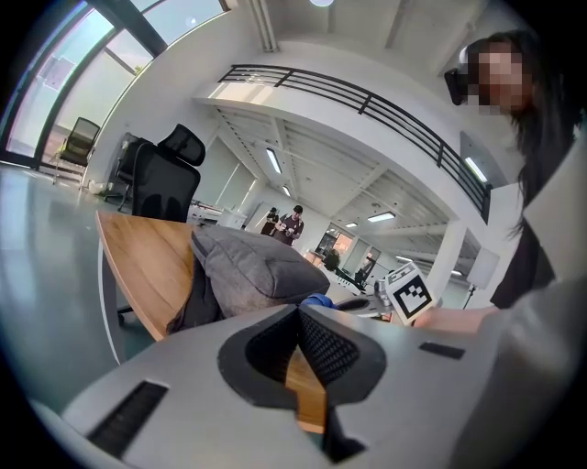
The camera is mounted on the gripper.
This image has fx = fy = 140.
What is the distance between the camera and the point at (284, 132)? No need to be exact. about 2.39 meters
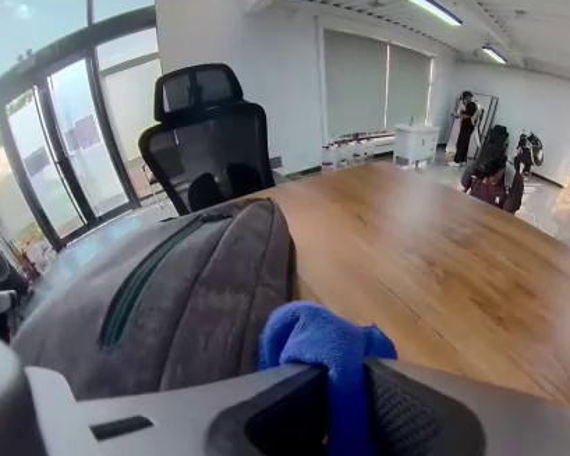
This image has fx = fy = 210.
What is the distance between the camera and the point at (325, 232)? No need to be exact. about 0.41 meters
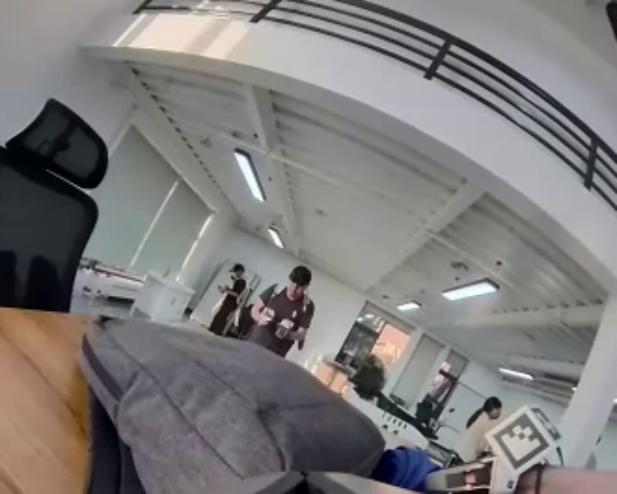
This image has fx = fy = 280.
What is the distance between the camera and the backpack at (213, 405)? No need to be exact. about 0.18 meters
